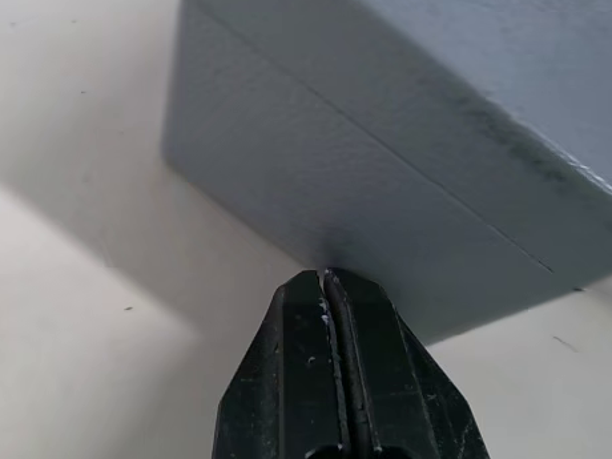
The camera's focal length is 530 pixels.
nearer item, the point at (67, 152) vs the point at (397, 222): the point at (397, 222)
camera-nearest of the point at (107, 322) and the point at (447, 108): the point at (447, 108)
